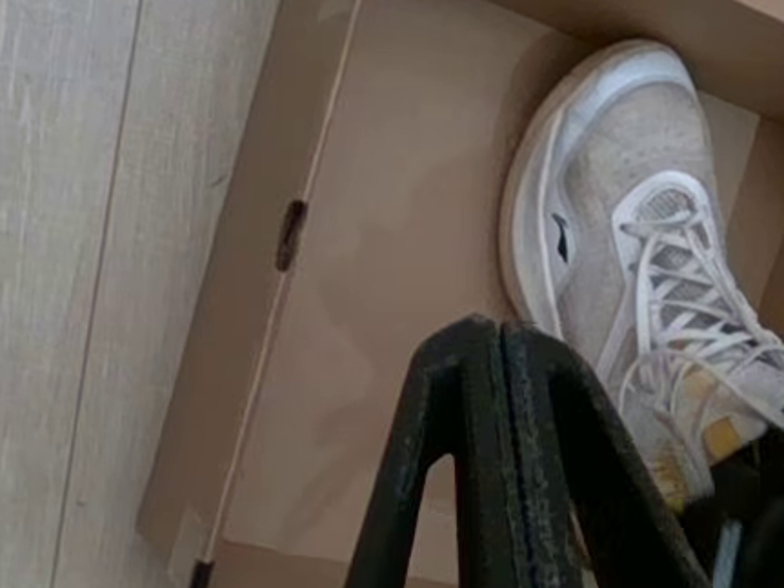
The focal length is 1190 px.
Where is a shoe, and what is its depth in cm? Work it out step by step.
Location: (623, 284)
Edges: (560, 83), (712, 483)
Size in pixels = sqrt((712 - 560)**2 + (483 - 83)**2) = 428 px
Physical size ~ 20.9 cm
Depth = focal length * physical size / size in pixels = 1190 * 20.9 / 428 = 58.1 cm
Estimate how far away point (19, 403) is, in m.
0.559
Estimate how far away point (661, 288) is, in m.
0.588
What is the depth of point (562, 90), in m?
0.593
